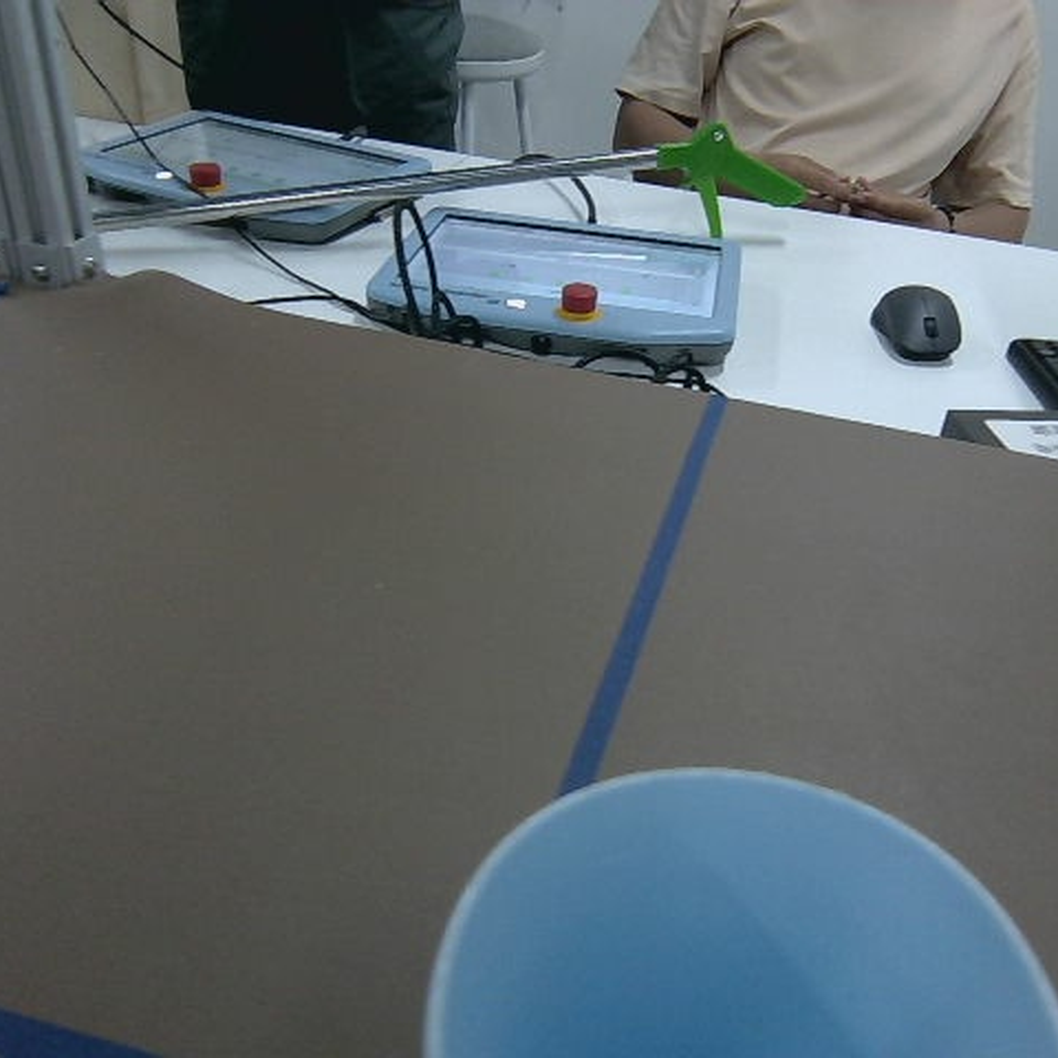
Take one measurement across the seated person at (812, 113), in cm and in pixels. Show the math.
Real size ≈ 56.3 cm
Opposite edges: (619, 106), (1033, 121)
Apparent size = √((1033 − 619)² + (121 − 106)²) = 414 px
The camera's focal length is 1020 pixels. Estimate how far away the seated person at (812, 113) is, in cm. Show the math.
Distance from the camera = focal length × real size ÷ apparent size = 1020 × 56.3 ÷ 414 = 138.7 cm
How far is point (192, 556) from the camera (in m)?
0.404
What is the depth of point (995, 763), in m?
0.356
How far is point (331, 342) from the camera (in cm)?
56.6
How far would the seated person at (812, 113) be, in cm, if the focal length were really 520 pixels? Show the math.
Distance from the camera = focal length × real size ÷ apparent size = 520 × 56.3 ÷ 414 = 70.7 cm
